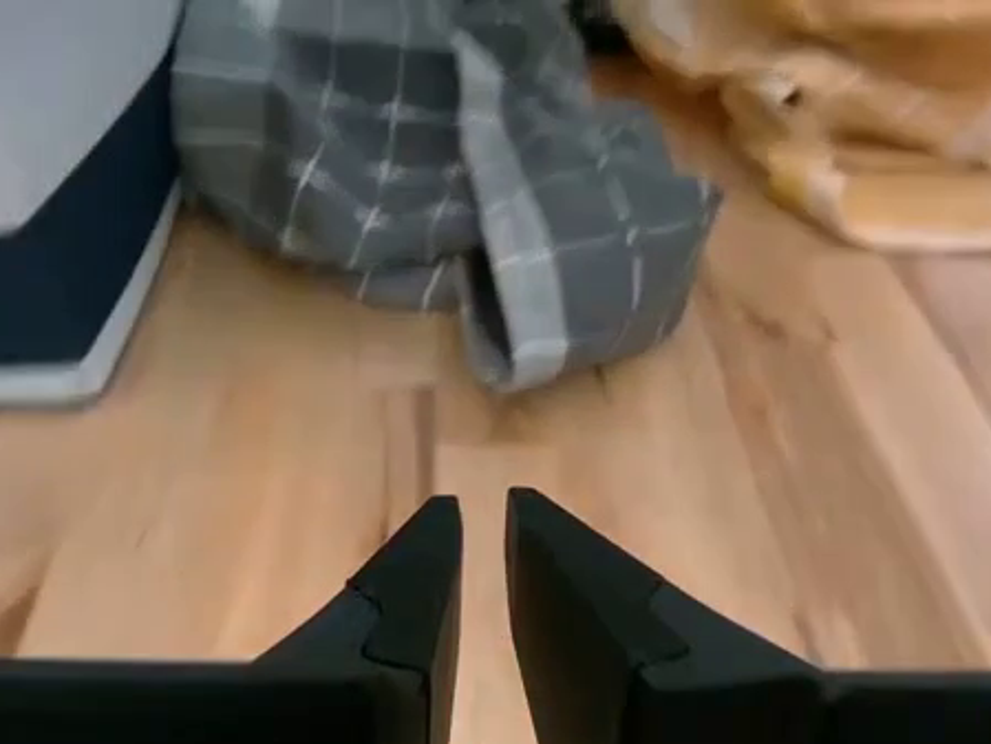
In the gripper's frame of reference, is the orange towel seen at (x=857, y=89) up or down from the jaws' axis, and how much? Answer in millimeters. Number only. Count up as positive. +85
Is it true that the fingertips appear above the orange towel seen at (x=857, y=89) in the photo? no
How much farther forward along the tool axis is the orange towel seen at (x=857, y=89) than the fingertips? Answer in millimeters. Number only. 321
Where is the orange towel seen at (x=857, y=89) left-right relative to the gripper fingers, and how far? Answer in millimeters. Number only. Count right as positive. +224
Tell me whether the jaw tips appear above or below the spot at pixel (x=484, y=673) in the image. above
